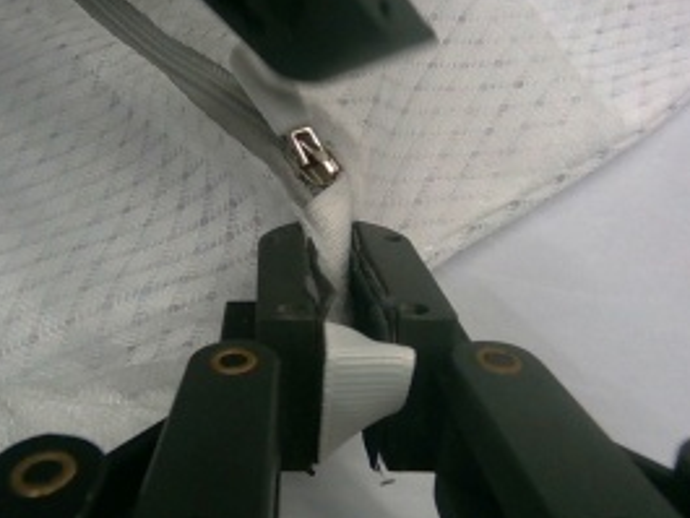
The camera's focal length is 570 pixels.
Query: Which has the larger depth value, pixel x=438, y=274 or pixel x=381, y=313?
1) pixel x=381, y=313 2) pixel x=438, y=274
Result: 2
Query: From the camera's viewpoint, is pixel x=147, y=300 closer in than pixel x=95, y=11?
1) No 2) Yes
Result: 2
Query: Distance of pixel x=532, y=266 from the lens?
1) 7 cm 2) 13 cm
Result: 2
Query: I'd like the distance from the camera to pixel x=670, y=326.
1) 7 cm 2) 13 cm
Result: 2
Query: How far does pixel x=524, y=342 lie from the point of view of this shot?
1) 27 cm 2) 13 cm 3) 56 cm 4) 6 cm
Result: 2
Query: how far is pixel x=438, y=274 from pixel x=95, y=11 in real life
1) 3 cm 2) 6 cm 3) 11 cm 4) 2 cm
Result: 3
